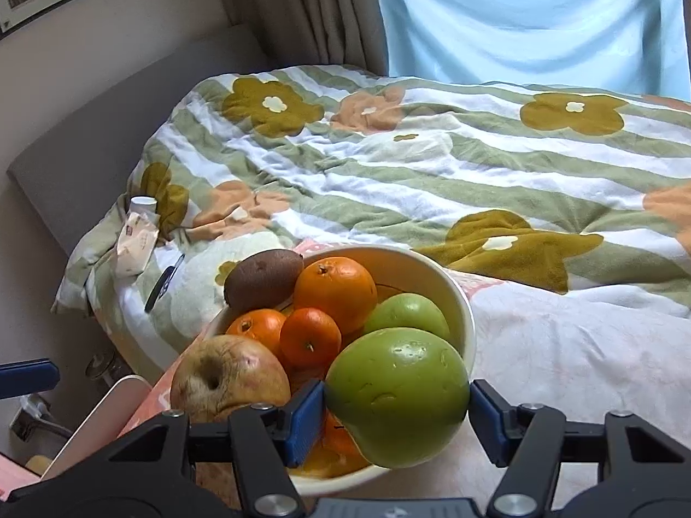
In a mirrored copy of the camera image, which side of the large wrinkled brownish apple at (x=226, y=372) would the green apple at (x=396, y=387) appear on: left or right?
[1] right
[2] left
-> 2
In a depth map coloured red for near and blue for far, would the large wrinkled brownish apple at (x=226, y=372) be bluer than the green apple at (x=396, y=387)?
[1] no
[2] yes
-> 2
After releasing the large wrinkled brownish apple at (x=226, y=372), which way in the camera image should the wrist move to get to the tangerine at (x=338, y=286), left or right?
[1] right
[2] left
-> 1
